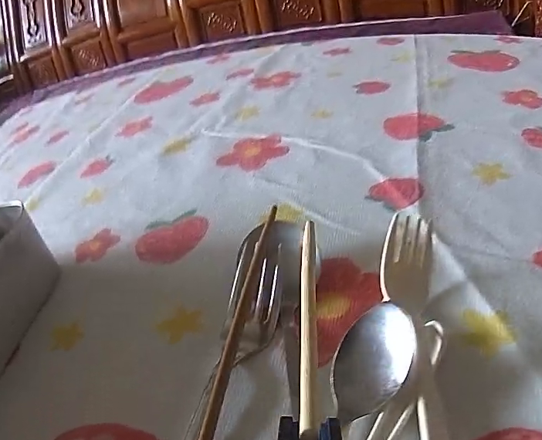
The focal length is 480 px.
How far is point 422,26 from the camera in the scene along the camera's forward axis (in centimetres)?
99.5

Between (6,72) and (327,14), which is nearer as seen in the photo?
(327,14)

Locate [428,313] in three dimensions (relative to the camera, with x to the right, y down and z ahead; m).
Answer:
(0.070, 0.040, 0.201)

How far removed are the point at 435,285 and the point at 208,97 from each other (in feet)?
1.208

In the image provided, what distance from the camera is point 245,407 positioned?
18.3cm

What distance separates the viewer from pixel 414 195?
0.276 metres

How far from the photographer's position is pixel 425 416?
15.3cm

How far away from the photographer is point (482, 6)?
103.2cm

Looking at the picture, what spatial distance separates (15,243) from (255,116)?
242 millimetres

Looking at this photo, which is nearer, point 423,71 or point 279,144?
point 279,144

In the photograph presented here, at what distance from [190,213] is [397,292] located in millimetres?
161

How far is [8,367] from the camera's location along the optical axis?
239 millimetres

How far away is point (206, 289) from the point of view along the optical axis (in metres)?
0.250

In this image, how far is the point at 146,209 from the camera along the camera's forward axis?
0.337 m

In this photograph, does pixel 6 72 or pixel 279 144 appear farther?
pixel 6 72

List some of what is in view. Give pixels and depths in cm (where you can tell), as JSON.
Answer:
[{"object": "darker chopstick", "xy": [227, 360], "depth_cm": 19.9}, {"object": "pale wooden chopstick", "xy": [308, 330]}, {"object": "metal spoon", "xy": [377, 357], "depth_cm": 16.8}]

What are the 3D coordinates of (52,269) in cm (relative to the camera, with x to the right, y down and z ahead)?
(-14.4, 2.7, 29.0)

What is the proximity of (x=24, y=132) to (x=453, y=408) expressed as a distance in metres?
0.688
